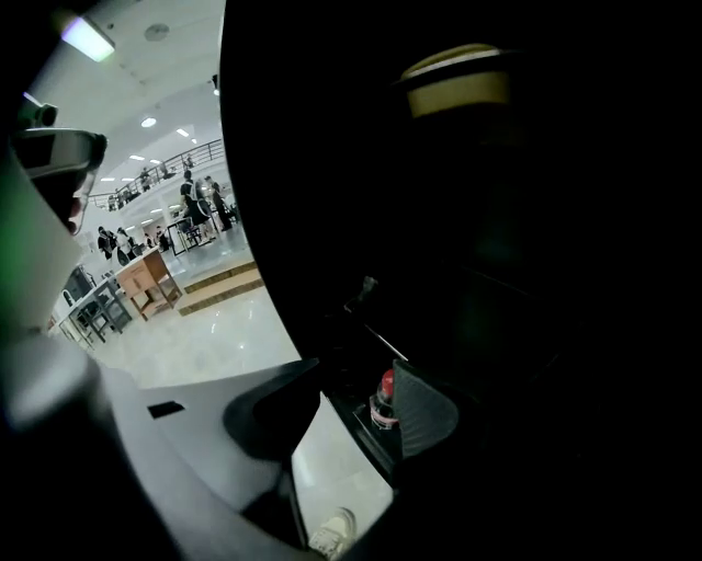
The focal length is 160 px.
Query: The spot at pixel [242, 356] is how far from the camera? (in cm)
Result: approx. 93.1 cm
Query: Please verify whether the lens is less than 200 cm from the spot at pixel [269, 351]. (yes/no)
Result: yes
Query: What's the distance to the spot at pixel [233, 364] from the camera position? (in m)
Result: approx. 0.880 m
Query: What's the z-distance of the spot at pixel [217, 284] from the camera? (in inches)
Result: approx. 67.5 in
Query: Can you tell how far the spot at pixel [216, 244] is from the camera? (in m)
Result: approx. 3.004 m
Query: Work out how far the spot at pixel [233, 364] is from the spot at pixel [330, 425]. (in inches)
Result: approx. 29.9 in
